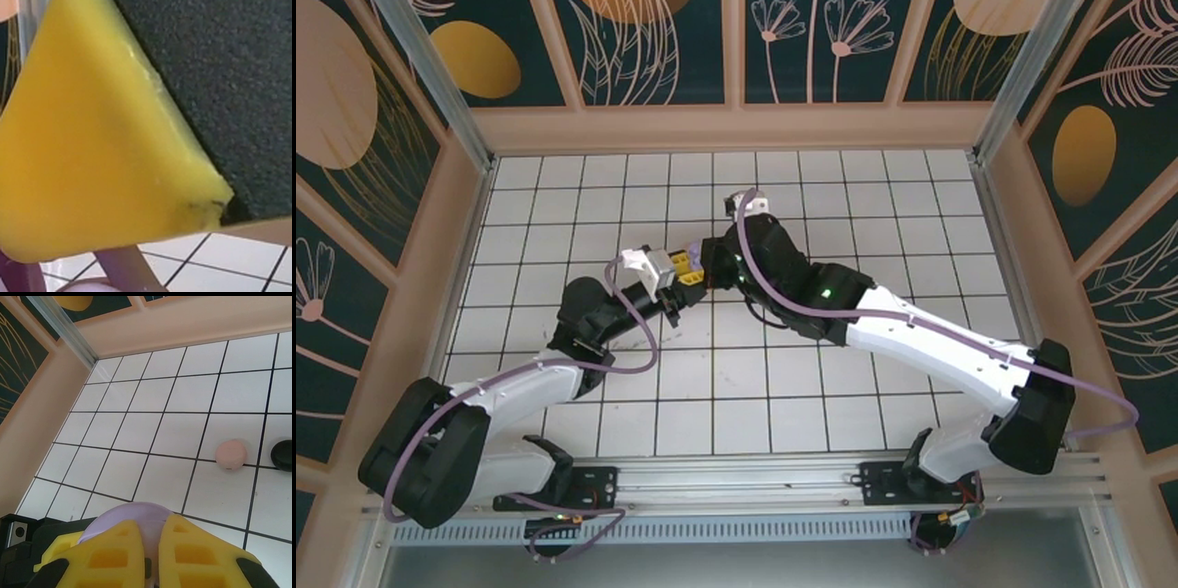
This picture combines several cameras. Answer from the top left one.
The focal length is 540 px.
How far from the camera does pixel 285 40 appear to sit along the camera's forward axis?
0.057 meters

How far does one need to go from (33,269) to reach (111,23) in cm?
4.0

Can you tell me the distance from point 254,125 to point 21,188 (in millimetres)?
33

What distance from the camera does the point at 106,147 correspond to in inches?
2.48

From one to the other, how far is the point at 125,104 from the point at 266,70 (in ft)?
0.050

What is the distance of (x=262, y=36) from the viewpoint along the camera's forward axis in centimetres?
5.7

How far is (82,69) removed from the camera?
2.51 inches

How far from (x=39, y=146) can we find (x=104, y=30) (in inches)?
0.71

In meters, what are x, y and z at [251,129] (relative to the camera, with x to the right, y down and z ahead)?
(0.011, -0.002, 0.057)

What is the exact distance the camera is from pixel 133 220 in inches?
2.45

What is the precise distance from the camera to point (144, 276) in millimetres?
80

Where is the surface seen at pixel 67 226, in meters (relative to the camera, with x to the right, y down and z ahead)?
(-0.010, 0.010, 0.069)

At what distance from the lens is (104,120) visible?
0.063 meters

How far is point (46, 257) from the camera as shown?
73 millimetres

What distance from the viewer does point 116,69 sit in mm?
61

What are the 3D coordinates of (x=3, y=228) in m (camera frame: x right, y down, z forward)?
(-0.020, 0.012, 0.075)

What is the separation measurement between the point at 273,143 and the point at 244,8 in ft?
0.047

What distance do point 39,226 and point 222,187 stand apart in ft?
0.091
